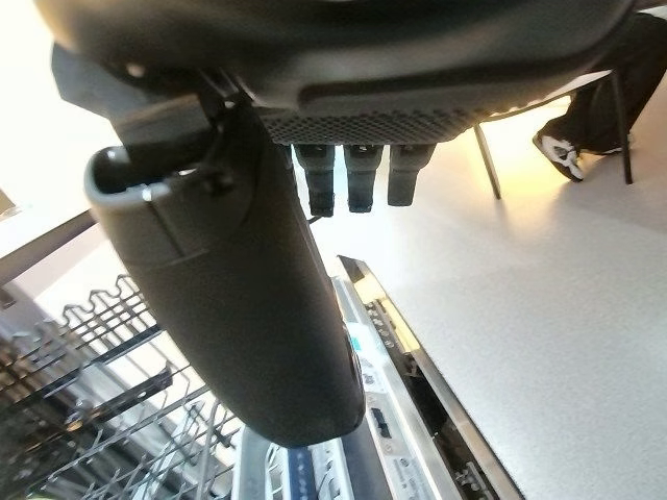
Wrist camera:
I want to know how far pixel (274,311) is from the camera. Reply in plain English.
I'd say 6.9 cm.
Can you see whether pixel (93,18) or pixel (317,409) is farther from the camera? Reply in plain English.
Pixel (317,409) is deeper.
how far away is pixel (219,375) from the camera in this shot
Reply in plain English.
It's about 7.7 cm away.
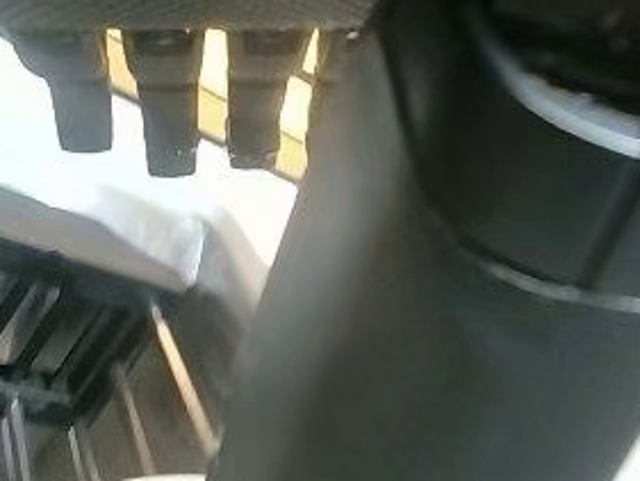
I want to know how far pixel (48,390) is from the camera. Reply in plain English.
I'd say 30.4 cm.
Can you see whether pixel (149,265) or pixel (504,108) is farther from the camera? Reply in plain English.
Pixel (149,265) is deeper.
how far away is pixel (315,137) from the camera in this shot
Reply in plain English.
It's about 6.4 cm away.
